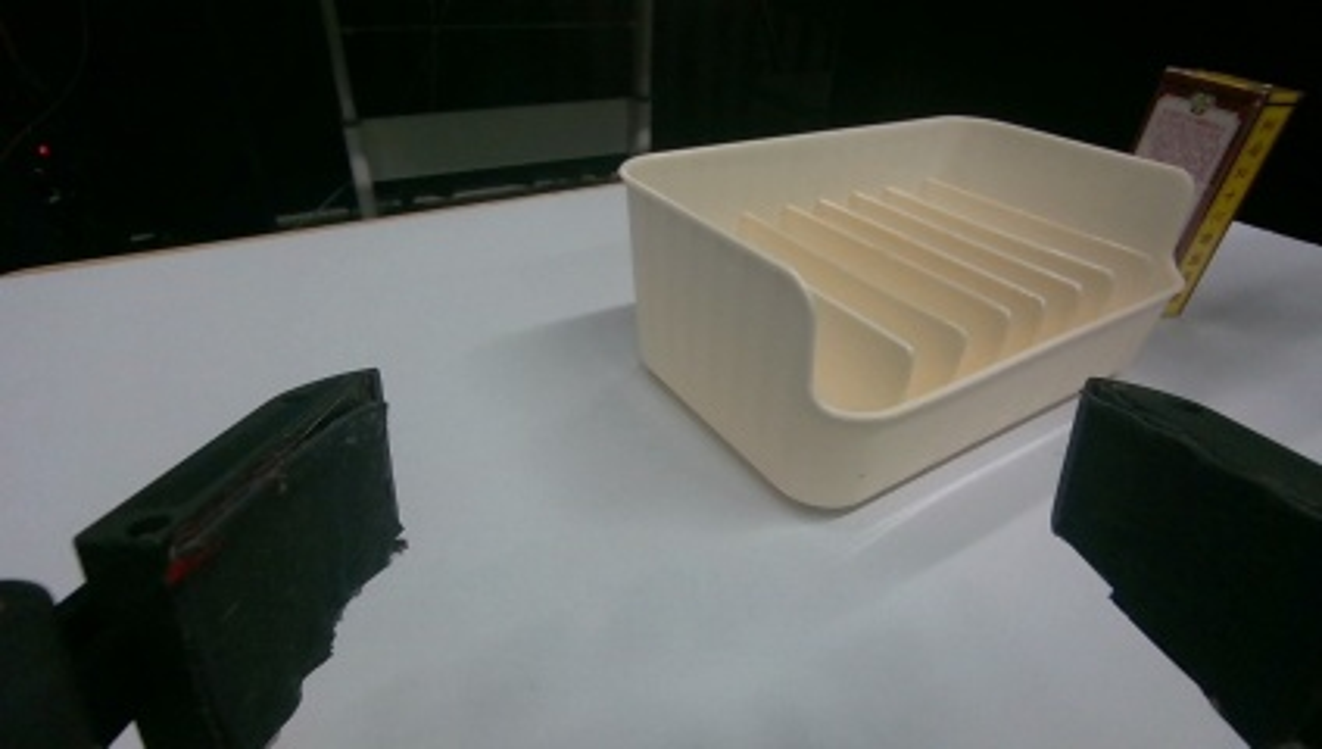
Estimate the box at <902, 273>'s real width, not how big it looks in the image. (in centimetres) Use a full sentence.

The real-world width of the box at <902, 273> is close to 24.0 cm.

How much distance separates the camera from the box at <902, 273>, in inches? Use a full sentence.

The box at <902, 273> has a depth from the camera of 10.9 in.

